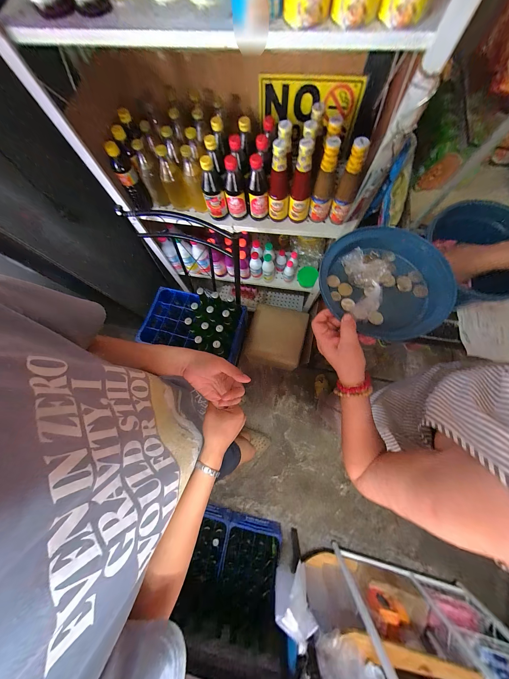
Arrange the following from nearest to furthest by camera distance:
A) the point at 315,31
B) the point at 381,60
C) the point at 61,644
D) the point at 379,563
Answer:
1. the point at 61,644
2. the point at 315,31
3. the point at 381,60
4. the point at 379,563

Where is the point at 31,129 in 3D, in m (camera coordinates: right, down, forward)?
(-0.499, -0.471, 0.484)

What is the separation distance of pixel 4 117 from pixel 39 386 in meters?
0.687

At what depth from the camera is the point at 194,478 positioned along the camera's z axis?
0.372m

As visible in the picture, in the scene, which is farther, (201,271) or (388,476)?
(201,271)

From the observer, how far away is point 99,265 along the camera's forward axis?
0.907 m

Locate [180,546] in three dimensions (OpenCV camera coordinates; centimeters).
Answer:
(-11.1, 31.0, 32.4)

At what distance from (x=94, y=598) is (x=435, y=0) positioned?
78.6cm

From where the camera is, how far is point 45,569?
0.158m

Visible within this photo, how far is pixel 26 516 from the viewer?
6.19 inches

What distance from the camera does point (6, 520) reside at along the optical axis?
0.148 m

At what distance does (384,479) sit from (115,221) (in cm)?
96.6

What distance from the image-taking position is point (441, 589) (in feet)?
3.379

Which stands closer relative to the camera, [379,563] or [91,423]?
[91,423]

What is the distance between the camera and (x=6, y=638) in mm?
130

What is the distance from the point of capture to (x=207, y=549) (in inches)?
40.46

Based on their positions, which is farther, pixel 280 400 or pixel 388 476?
pixel 280 400

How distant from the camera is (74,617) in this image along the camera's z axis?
16.4 centimetres

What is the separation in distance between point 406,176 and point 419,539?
168.7 centimetres

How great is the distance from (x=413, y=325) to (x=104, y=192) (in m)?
0.817

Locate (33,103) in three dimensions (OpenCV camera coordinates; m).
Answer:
(-0.443, -0.473, 0.433)

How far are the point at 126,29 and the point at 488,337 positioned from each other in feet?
2.999

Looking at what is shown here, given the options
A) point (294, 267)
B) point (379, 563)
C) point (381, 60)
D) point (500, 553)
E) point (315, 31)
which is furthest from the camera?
point (379, 563)
